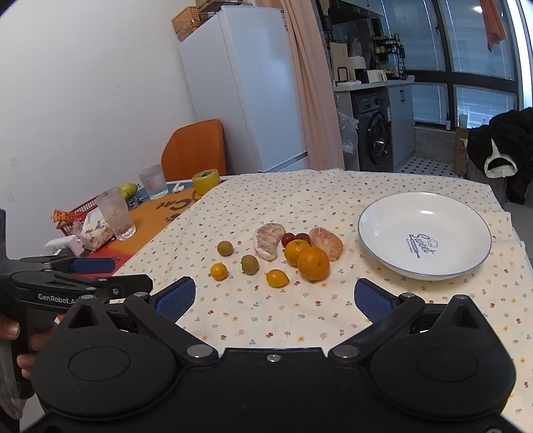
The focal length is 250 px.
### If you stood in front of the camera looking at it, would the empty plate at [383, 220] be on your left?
yes

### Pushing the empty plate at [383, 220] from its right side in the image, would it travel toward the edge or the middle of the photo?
the middle

